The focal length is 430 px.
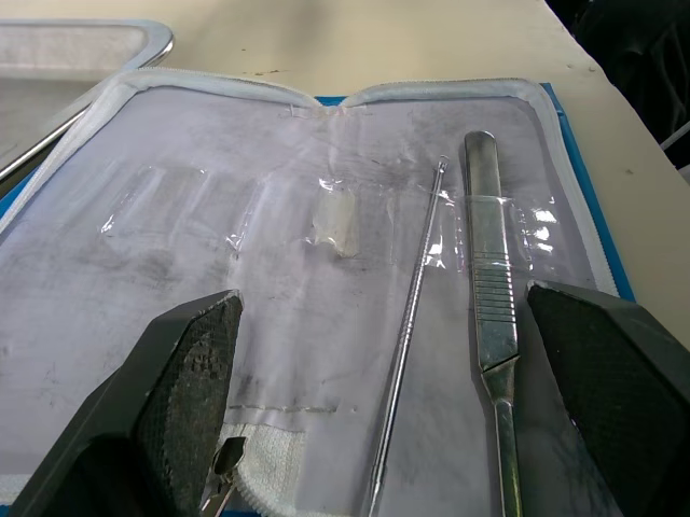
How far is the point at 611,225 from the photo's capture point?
123mm

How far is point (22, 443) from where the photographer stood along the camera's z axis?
0.08 m

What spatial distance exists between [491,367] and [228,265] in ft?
0.23

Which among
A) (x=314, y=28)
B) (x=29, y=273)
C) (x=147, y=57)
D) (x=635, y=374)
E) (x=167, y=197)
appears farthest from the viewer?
(x=314, y=28)

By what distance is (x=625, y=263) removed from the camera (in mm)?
114

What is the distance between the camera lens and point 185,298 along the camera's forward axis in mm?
108

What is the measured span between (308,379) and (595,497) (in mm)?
57

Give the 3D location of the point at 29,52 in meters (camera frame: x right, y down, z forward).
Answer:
(-0.191, -0.124, 0.253)

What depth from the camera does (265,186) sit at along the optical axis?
0.460 feet

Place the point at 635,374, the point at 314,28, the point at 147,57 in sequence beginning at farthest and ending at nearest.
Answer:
the point at 314,28
the point at 147,57
the point at 635,374

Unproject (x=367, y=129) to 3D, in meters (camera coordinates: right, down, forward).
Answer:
(0.009, -0.048, 0.160)

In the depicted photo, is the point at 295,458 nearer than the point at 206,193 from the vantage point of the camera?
Yes

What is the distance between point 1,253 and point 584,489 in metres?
0.16

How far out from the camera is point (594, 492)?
73mm

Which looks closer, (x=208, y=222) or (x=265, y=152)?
(x=208, y=222)

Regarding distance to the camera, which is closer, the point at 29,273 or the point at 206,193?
the point at 29,273

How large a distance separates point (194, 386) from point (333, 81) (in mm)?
168

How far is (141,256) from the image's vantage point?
0.12m

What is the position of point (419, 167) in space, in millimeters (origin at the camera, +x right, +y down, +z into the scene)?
(25, -30, 141)

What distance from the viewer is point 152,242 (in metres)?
0.12

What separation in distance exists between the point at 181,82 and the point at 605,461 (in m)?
0.20

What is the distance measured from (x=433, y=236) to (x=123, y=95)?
154 millimetres

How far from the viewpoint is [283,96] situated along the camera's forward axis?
0.584 feet
